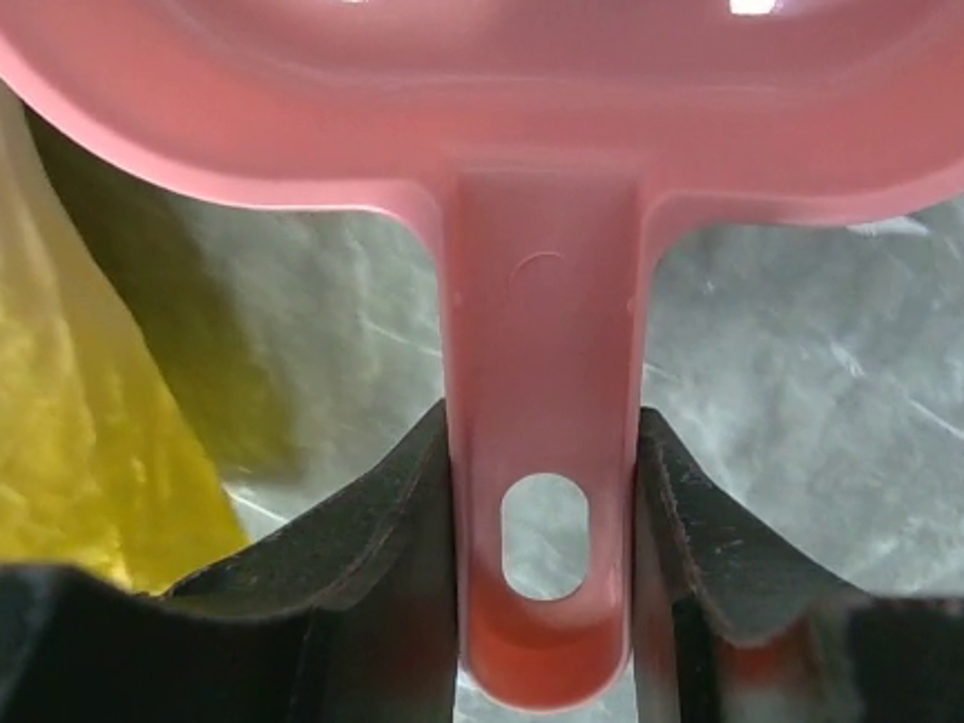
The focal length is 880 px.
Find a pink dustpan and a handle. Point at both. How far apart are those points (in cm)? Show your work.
Pink dustpan: at (563, 23), depth ≈ 12.6 cm
Handle: at (543, 273), depth ≈ 10.9 cm
Gap in the image plane ≈ 3.7 cm
Depth gap = 12.6 - 10.9 = 1.7 cm
Distance = √(gap in the image plane² + depth gap²) = √(3.7² + 1.7²) = 4.1 cm
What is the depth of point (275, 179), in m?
0.10
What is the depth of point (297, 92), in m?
0.12
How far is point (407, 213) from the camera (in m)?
0.11
